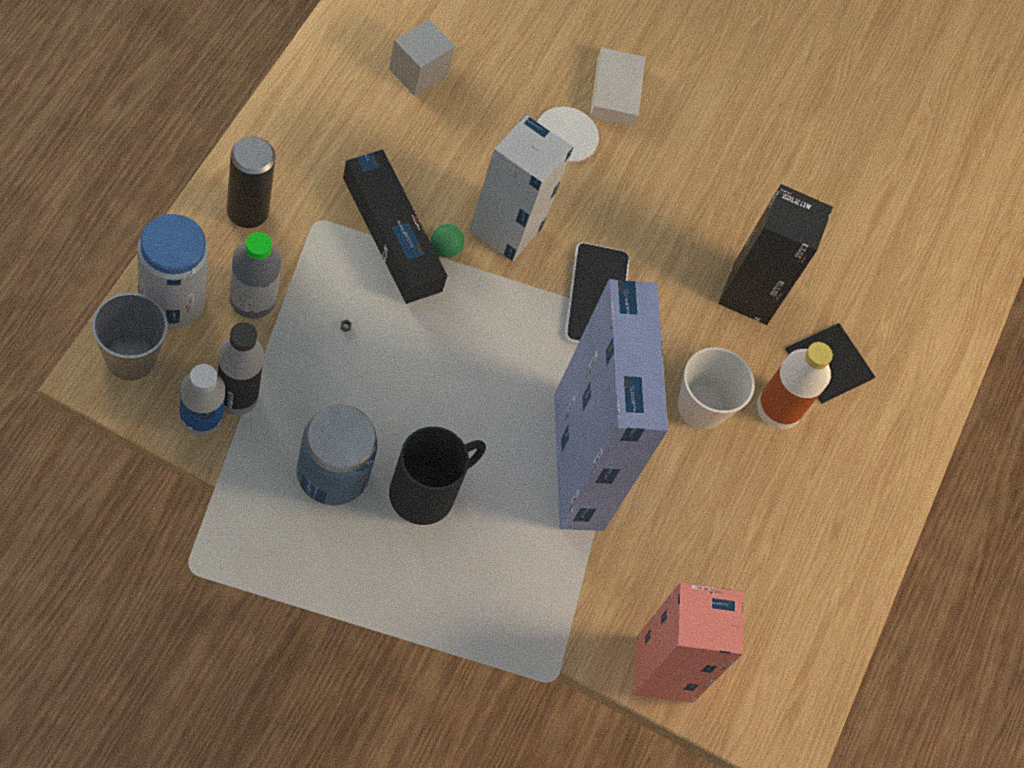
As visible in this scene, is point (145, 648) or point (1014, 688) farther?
point (1014, 688)

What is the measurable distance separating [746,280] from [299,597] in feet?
2.25

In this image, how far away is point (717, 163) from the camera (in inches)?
93.25

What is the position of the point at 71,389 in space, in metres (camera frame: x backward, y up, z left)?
(-2.056, -0.006, 0.515)

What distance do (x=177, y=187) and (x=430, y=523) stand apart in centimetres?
124.8

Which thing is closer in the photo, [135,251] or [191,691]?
[191,691]

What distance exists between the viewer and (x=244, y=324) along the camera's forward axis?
6.413 feet

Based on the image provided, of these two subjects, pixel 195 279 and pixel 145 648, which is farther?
pixel 145 648

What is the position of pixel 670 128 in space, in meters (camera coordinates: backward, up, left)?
(-2.379, 0.346, -0.215)

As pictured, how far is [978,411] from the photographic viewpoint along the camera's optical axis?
125.69 inches

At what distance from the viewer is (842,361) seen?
226.2 cm

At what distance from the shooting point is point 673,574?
209.4 cm

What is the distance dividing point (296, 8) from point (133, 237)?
58.5 cm

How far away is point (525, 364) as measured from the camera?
85.85 inches

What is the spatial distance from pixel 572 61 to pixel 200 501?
97.0 centimetres

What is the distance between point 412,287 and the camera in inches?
84.65

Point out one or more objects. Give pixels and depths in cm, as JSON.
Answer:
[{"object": "mug", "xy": [431, 468], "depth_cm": 209.2}, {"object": "bottle", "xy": [255, 276], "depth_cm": 205.3}]

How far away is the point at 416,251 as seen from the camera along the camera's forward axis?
2172 mm
